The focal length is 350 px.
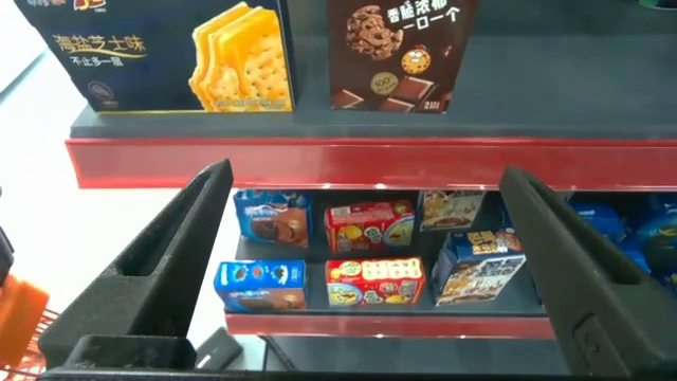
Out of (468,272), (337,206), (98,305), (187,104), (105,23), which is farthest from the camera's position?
(337,206)

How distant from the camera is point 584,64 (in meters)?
0.304

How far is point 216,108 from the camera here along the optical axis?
0.273 meters

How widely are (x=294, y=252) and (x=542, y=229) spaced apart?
56.8cm

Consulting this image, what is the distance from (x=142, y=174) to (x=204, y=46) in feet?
0.386

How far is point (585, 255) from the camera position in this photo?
0.281 ft

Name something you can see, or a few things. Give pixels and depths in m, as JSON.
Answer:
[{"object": "brown cookie box", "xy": [396, 53], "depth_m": 0.232}, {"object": "black cracker box", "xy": [176, 53], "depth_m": 0.239}]

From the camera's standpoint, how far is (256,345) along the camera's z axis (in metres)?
0.993

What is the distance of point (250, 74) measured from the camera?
0.821ft

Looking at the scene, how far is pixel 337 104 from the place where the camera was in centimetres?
26.8

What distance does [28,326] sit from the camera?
1.112 feet

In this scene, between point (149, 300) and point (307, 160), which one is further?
point (307, 160)

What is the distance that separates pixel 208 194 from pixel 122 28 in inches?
7.59

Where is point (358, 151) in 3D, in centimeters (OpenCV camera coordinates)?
(1.5, -3.2, 26.1)

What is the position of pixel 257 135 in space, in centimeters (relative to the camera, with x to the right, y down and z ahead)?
(-6.2, -4.5, 26.4)

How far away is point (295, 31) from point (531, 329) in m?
0.572

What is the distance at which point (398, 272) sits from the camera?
526 millimetres

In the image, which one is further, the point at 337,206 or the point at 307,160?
the point at 337,206
